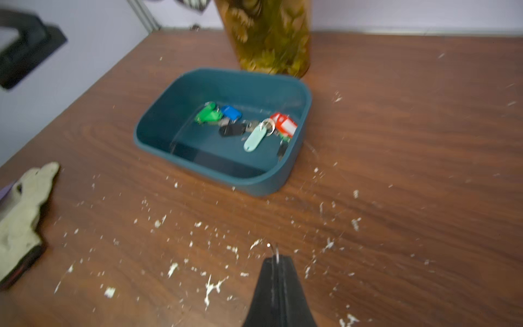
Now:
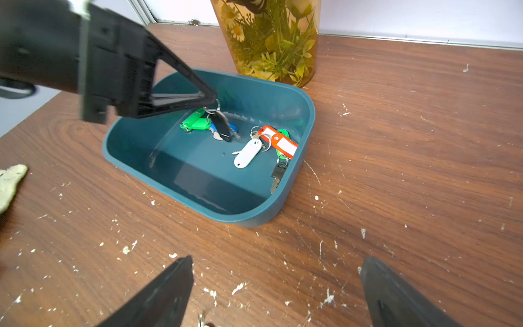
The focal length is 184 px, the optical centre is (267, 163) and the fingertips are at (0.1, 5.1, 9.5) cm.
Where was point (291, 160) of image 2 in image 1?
[292, 138]
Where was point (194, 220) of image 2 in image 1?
[213, 195]
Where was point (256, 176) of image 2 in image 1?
[263, 156]
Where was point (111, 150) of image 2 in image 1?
[141, 138]
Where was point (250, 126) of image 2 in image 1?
[255, 116]
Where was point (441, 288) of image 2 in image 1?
[418, 229]
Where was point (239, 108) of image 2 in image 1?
[245, 101]
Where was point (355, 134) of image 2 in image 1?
[347, 116]
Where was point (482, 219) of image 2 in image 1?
[452, 176]
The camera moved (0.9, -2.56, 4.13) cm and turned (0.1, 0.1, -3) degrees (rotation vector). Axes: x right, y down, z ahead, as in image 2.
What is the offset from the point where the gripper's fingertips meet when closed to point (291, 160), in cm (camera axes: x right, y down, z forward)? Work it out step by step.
In image 1: (292, 138)
Lens distortion: small, but non-square pixels can throw off triangulation
Depth ≈ 18.0 cm
Right of the camera = (x - centre x) · depth / focal length = (291 - 267) · 18.0 / 184 = 2.3 cm
Down from the camera = (y - centre y) · depth / focal length = (160 - 163) · 18.0 / 184 = -0.3 cm
From the fingertips = (right, down, depth) - fingertips = (2.3, -0.3, 18.0) - (0.1, 5.1, 9.5) = (2.2, -5.4, 8.5) cm
Between the fingers? no
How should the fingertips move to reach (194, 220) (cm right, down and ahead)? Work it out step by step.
In image 1: (213, 195)
Lens distortion: small, but non-square pixels can throw off triangulation
Depth ≈ 23.2 cm
Right of the camera ≈ -9.2 cm
Down from the camera ≈ 6.7 cm
From the fingertips = (right, down, depth) - fingertips = (-9.2, 6.7, 23.2) - (0.1, 5.1, 9.5) = (-9.3, 1.6, 13.7) cm
Between the fingers? no
